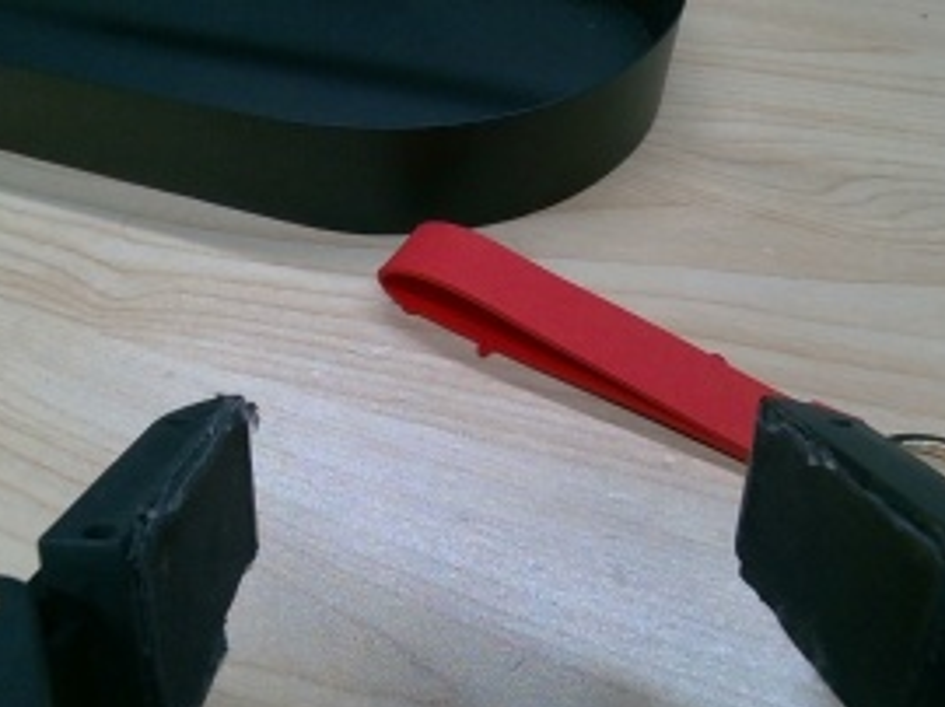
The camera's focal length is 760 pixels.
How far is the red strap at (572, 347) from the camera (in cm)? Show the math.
True size ~ 1.8 cm
Edges: (558, 375), (598, 297)
Size in pixels = sqrt((598 - 558)**2 + (375 - 297)**2) = 88 px
Depth = focal length * true size / size in pixels = 760 * 1.8 / 88 = 15.5 cm
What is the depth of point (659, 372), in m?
0.15
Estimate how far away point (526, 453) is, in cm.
14.9
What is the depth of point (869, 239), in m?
0.18
